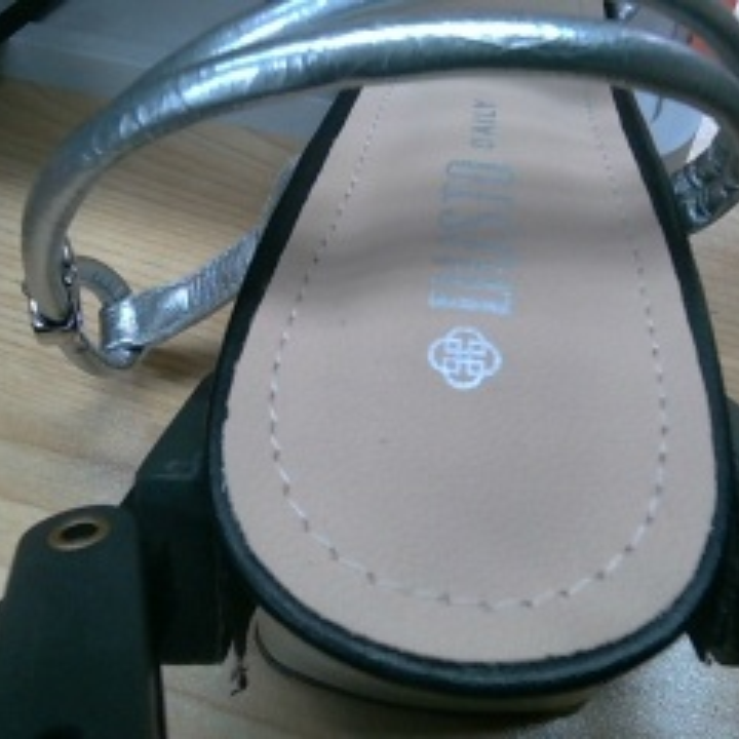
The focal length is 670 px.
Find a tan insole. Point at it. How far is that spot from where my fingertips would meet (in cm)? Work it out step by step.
Where the fingertips would meet: at (442, 407), depth: about 11.2 cm
Tan insole: at (469, 469), depth: about 5.7 cm
Forward = object depth - fingertip depth = 5.7 - 11.2 = -5.5 cm
Right of the fingertips: about -0.2 cm
Down from the fingertips: about 0.2 cm
Straight-line distance = sqrt(forward^2 + right^2 + down^2) = sqrt((-5.5)^2 + (-0.2)^2 + 0.2^2) = 5.5 cm
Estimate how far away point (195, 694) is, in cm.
9.8
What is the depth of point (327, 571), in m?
0.053
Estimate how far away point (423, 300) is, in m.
0.067
